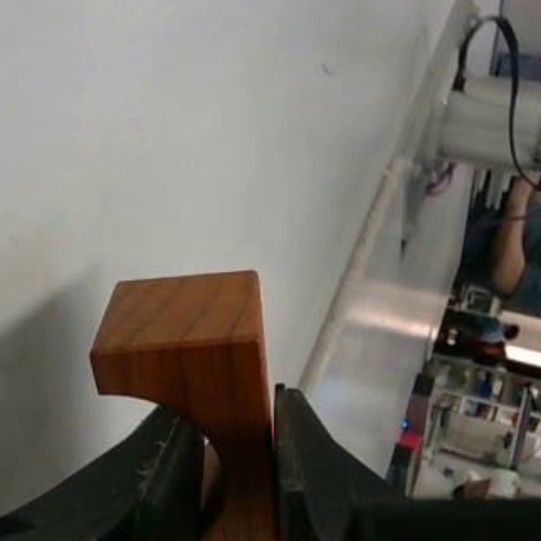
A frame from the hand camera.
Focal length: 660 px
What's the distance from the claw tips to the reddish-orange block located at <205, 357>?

Approx. 0.039 m.

